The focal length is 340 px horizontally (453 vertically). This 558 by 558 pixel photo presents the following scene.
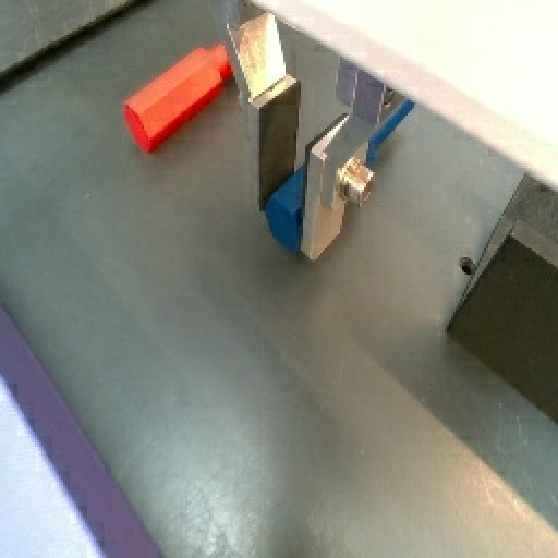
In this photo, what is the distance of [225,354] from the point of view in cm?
14.0

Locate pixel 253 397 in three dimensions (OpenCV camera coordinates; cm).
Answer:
(-0.7, 3.4, 13.3)

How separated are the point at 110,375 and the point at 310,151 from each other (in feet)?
0.335

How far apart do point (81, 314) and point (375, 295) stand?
130 mm

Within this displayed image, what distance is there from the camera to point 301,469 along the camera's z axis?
12.1 cm

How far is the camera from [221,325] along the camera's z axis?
0.478 feet

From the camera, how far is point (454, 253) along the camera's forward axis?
0.162 metres

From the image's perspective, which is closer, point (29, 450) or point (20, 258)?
point (29, 450)

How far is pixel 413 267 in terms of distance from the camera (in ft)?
0.522

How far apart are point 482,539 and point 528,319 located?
0.057m

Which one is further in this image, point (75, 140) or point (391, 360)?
point (75, 140)

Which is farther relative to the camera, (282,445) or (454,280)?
(454,280)

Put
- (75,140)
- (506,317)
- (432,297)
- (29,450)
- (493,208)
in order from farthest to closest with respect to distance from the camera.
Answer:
(75,140) → (493,208) → (432,297) → (506,317) → (29,450)

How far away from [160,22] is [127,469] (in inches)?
9.38

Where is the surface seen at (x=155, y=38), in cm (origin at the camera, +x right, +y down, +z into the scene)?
(-8.4, -13.2, 24.4)

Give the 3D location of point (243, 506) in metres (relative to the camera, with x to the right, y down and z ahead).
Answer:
(-0.010, 0.058, 0.116)

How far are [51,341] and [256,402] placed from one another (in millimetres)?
89

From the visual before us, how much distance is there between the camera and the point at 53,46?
0.232 meters

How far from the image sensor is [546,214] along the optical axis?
0.155 meters

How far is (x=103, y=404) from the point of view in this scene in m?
0.131

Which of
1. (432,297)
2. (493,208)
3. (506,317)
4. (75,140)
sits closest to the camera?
(506,317)

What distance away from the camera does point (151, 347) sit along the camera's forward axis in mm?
141

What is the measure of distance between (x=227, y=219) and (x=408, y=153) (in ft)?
0.348
